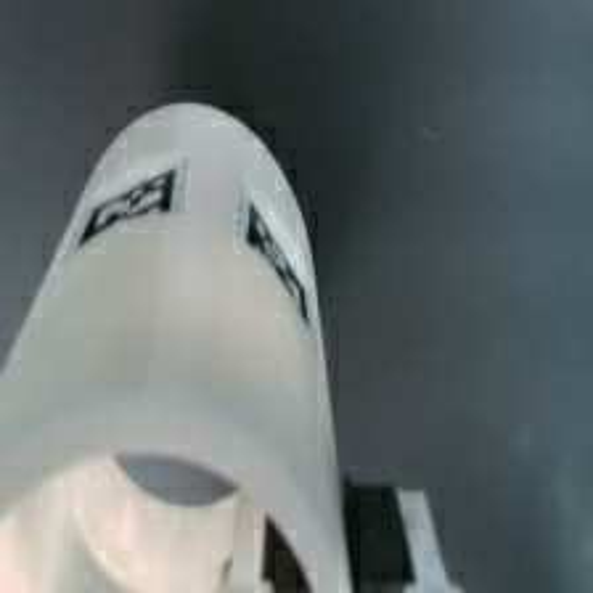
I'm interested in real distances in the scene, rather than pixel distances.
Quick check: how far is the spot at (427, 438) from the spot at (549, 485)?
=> Around 6.1cm.
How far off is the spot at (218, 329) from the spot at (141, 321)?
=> ~1.3cm
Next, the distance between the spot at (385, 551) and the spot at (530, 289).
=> It's about 13.2cm.
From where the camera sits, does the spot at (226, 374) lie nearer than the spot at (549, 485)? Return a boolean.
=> true
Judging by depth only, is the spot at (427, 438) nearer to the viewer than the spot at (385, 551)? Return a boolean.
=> false
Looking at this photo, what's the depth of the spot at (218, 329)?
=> The depth is 7.7cm.
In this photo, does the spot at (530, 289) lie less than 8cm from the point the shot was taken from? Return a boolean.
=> false
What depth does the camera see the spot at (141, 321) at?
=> The depth is 7.3cm.
